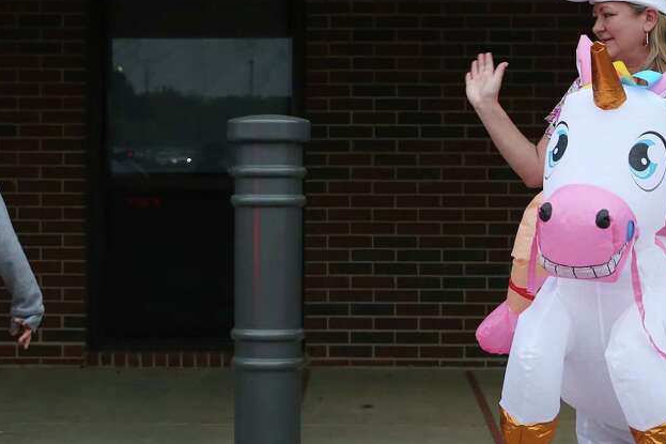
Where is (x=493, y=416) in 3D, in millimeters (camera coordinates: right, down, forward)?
(817, 992, 7303)

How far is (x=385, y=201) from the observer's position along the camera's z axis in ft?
28.8

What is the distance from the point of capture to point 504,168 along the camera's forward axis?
8734 mm

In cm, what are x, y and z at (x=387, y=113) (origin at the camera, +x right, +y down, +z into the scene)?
(33, -66, 874)

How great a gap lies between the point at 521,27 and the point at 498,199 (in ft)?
3.46

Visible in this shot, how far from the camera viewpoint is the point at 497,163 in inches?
344

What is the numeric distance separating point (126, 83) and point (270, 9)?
1.00 meters

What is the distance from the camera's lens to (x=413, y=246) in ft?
28.8

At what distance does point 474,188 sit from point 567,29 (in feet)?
3.66

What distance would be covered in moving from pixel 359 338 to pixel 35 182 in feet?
7.19

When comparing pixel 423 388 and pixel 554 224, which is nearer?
pixel 554 224

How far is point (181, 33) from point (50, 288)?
5.72 feet

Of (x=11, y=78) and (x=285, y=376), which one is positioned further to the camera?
(x=11, y=78)

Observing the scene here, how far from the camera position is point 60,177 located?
28.7ft

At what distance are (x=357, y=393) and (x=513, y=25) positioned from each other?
2.46 metres

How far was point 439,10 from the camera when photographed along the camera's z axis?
8.72m

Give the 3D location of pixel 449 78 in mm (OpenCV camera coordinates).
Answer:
(710, -873, 8738)

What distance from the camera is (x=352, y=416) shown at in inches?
288

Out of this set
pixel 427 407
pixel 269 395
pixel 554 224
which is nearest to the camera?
pixel 554 224

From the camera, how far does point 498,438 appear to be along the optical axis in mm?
6787

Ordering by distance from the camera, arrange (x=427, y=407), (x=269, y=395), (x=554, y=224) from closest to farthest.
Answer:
(x=554, y=224)
(x=269, y=395)
(x=427, y=407)

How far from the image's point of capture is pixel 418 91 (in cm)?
875

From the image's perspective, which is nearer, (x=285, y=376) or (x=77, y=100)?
(x=285, y=376)
